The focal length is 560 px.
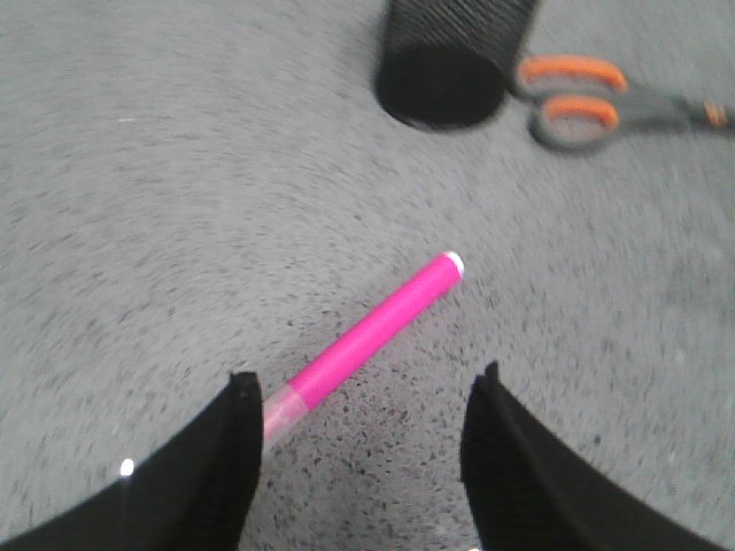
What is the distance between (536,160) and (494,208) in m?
0.04

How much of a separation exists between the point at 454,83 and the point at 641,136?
0.365ft

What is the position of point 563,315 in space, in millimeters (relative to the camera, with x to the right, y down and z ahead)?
(89, 28, 259)

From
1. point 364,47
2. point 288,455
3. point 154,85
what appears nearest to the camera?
point 288,455

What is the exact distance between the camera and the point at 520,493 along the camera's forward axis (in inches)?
3.26

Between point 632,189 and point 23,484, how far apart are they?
0.30 metres

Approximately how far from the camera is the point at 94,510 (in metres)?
0.07

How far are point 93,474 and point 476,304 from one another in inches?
6.73

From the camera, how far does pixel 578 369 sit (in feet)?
0.80

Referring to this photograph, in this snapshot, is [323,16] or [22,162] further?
[323,16]

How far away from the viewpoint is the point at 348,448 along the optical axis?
22.5cm

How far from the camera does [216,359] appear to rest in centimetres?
24.3

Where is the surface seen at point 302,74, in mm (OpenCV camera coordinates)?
(-40, -109, 347)

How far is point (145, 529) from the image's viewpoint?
6.3 cm

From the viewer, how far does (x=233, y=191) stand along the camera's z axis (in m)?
0.29

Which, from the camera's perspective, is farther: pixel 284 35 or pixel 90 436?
pixel 284 35

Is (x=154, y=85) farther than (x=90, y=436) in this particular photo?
Yes

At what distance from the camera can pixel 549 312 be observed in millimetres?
259

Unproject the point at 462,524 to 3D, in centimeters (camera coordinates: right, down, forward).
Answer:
(3.5, 10.0, 21.2)

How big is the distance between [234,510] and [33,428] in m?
0.18

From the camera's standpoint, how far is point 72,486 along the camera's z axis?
214 mm

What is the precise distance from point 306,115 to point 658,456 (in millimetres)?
241

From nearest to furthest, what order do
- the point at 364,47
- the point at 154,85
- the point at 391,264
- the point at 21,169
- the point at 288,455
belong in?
the point at 288,455, the point at 391,264, the point at 21,169, the point at 154,85, the point at 364,47
